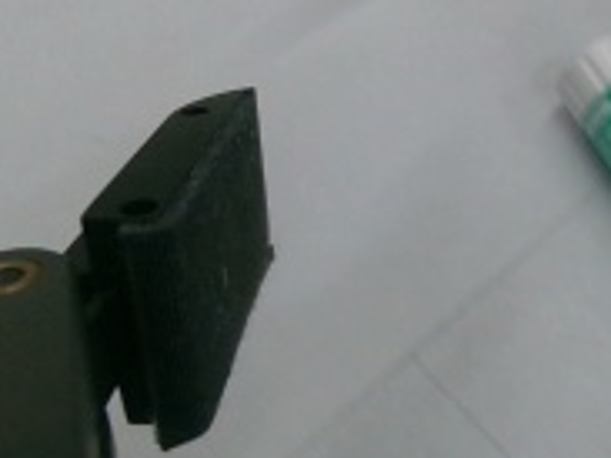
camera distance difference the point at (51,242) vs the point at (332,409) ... 2.6 cm
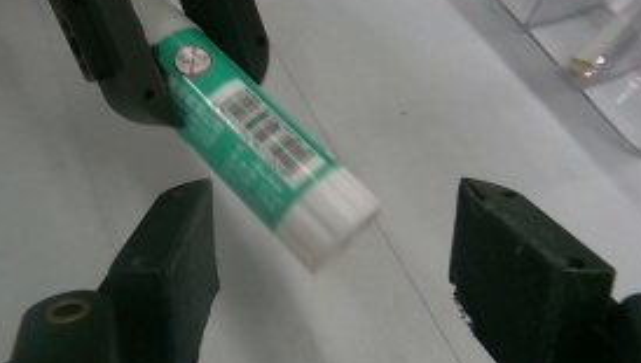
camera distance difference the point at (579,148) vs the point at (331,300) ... 5.2 cm
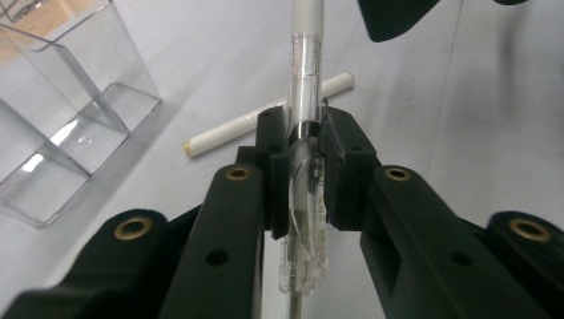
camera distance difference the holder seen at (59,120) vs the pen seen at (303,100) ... 7.3 cm
